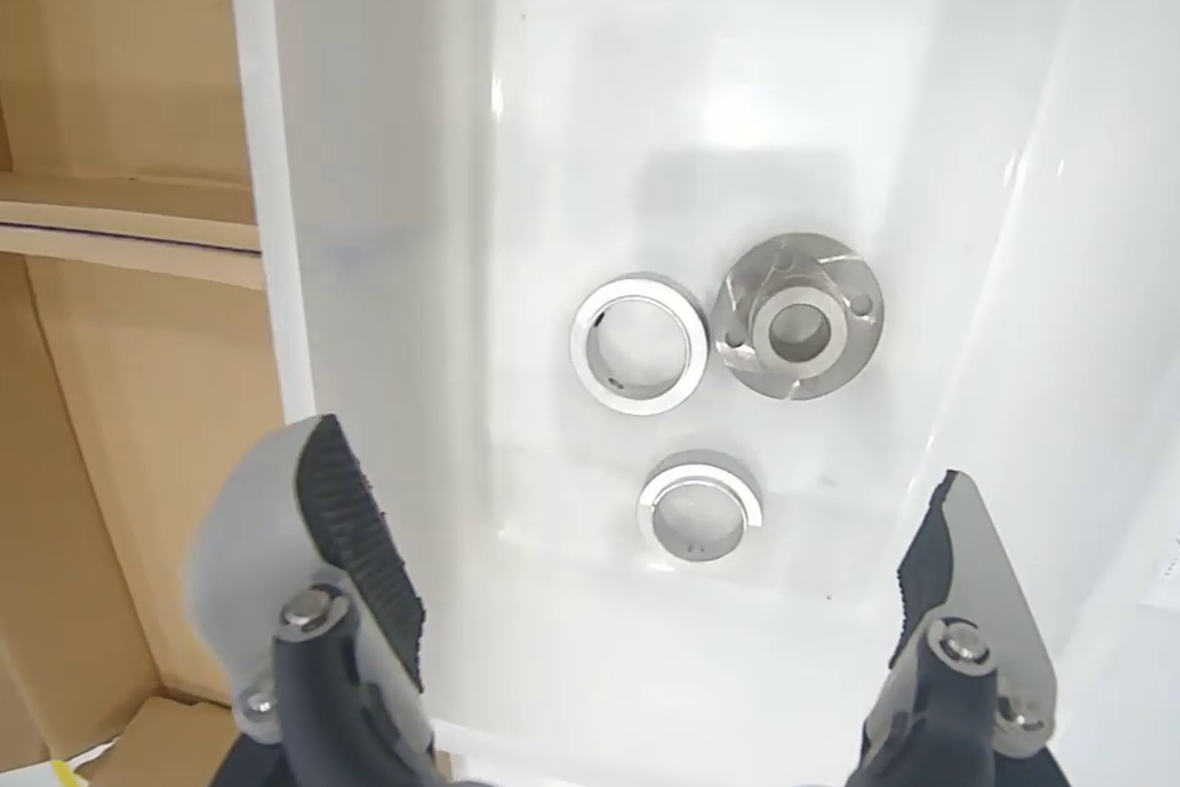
Between the round metal flange at (x=794, y=316) and the cardboard box at (x=65, y=306), which is nearer the lens?
Answer: the round metal flange
How wide is the round metal flange at (x=794, y=316) from the gripper's point of view?
Answer: approximately 5.5 centimeters
How far apart are the cardboard box at (x=65, y=306) and the round metal flange at (x=794, y=316) in real space, point to point?
Answer: approximately 32.7 centimeters
